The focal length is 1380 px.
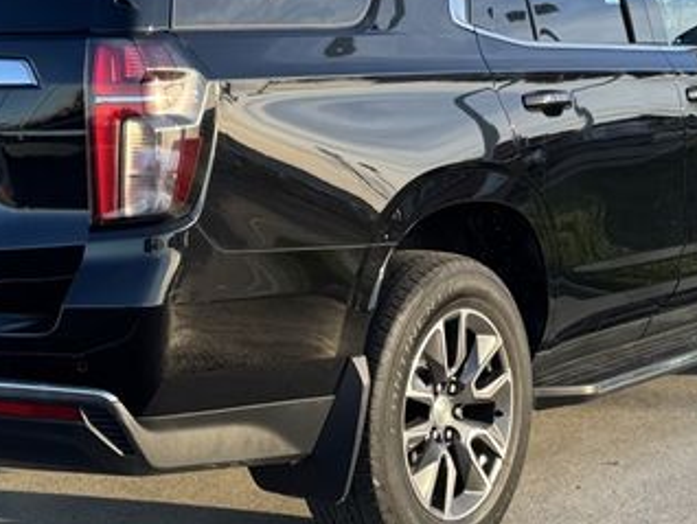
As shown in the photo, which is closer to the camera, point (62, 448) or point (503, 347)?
point (62, 448)

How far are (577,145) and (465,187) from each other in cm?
60

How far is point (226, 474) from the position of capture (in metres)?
4.79

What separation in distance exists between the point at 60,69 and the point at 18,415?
81cm

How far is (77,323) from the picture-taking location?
10.1 feet

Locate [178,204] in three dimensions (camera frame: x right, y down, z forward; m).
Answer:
(-0.39, -0.13, 3.13)

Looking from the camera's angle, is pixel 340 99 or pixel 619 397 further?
pixel 619 397

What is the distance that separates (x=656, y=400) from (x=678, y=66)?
159 cm

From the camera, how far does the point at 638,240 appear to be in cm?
464

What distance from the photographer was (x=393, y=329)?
3632 millimetres

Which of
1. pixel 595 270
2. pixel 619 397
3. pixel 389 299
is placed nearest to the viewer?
pixel 389 299

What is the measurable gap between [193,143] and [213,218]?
0.18 m

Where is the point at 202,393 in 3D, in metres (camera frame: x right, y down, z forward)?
(-0.34, 0.31, 3.25)

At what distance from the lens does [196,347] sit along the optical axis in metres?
3.19

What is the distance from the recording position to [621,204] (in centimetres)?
451

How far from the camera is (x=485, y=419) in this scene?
4.08m

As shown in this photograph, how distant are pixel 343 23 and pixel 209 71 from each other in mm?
561

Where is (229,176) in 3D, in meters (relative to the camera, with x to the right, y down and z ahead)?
(-0.28, -0.20, 3.21)

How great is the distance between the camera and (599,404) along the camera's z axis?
5805 mm

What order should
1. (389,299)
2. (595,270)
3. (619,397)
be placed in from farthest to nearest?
(619,397) → (595,270) → (389,299)

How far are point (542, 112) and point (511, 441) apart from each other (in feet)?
3.21

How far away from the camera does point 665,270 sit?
190 inches
